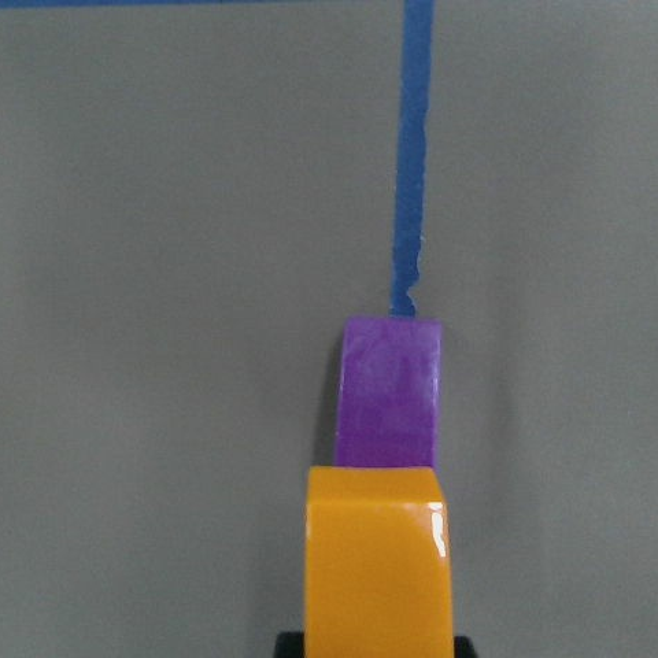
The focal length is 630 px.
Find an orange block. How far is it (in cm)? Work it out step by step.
Pixel: (377, 528)
Edge pixels: (306, 562), (448, 562)
Size in pixels = 448 - 306 = 142 px
Physical size ~ 3.1 cm
Distance = focal length * physical size / size in pixels = 630 * 3.1 / 142 = 13.8 cm
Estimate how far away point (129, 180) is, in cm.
23.2
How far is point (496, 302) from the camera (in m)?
0.218
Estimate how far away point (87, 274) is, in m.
0.237
